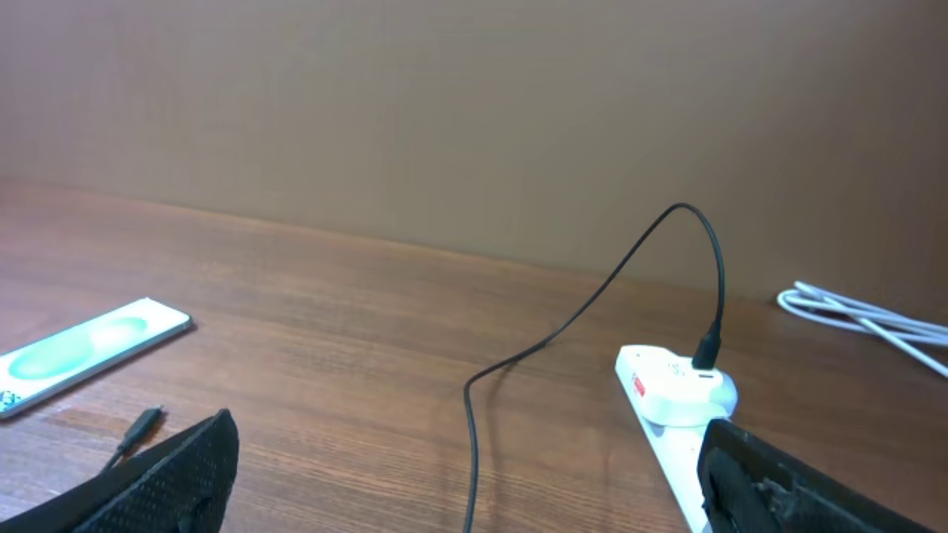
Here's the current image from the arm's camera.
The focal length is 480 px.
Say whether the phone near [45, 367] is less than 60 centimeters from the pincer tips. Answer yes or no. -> yes
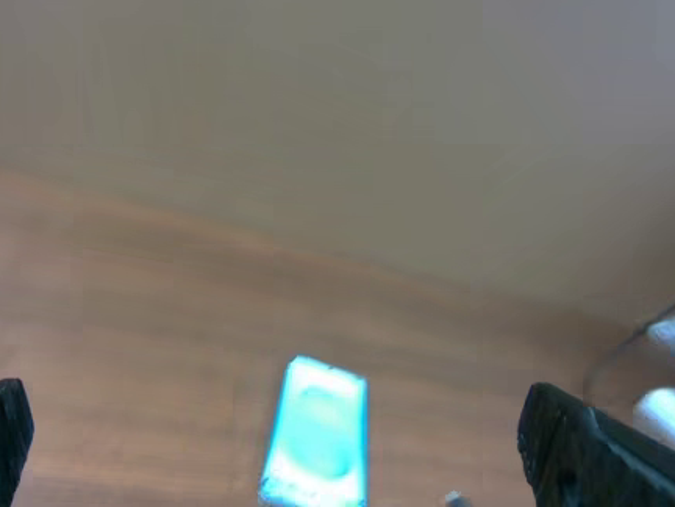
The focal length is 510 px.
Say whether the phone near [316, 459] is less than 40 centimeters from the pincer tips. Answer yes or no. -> yes
